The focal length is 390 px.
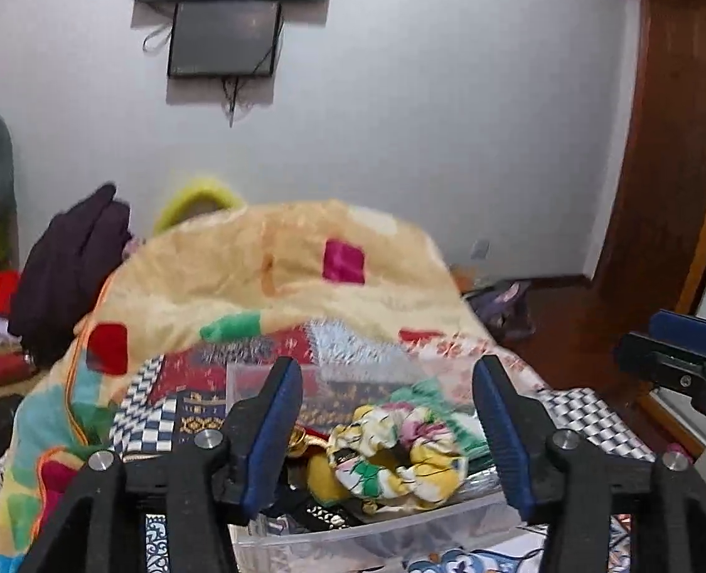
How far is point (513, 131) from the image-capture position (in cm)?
159.7

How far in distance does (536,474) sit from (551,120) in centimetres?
200.6

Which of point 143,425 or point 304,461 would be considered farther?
point 143,425

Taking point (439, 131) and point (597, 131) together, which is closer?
point (439, 131)

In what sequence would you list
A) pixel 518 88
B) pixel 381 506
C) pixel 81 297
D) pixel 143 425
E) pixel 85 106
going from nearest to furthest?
1. pixel 381 506
2. pixel 143 425
3. pixel 81 297
4. pixel 85 106
5. pixel 518 88

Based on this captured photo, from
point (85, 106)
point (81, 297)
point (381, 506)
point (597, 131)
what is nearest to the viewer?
point (381, 506)

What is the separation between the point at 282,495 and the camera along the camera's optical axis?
232 mm

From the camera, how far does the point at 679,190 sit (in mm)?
1376

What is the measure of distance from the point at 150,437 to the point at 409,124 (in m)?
1.491

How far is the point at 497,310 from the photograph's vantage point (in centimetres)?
143.5

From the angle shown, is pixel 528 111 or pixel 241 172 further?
pixel 528 111

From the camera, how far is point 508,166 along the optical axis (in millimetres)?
1678

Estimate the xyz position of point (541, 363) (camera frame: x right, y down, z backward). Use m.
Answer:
(0.765, 0.327, -1.423)

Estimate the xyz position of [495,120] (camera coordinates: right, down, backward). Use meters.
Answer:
(0.639, -0.755, -1.553)

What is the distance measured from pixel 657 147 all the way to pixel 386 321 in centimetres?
192.6

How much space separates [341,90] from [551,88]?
1.064 meters

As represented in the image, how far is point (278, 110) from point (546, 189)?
1.387 metres

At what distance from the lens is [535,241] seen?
6.308 ft

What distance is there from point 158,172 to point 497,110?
1478 mm

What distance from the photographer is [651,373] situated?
0.119 m

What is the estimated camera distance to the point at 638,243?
169.5cm

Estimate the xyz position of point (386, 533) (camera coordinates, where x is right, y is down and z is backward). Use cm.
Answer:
(1.5, 14.1, -18.6)

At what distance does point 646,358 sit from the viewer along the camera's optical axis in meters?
0.124
